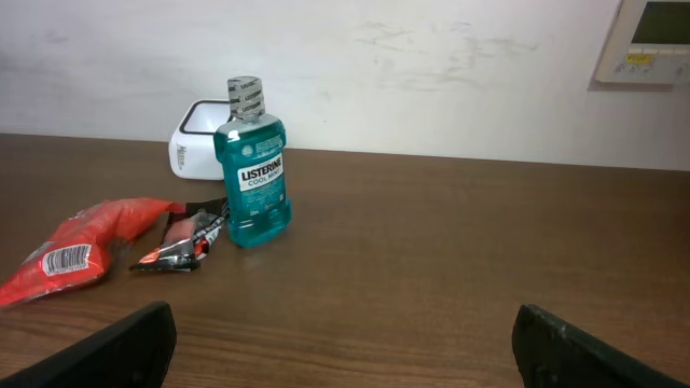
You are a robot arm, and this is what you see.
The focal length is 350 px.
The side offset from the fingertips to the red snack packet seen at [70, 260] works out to 23.0 cm to the left.
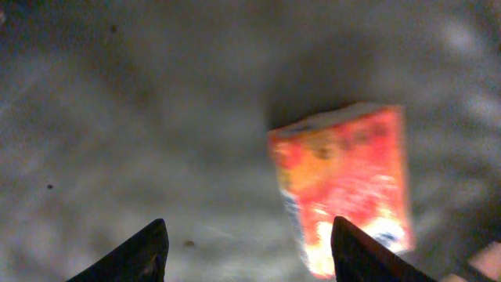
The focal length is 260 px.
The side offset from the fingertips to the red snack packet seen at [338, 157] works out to 3.7 cm to the right.
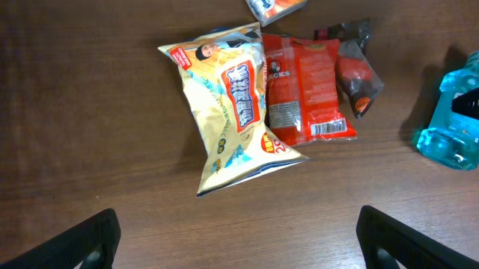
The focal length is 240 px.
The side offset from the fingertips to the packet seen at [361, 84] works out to 16.5 cm to the right.
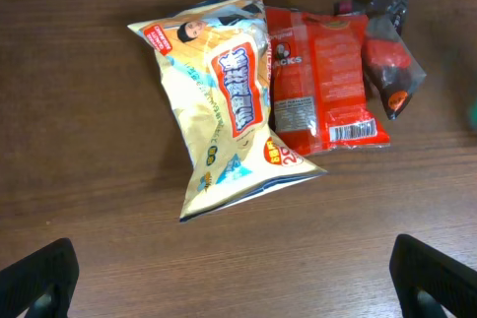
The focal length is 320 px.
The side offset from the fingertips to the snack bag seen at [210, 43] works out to 2.3 cm to the left.
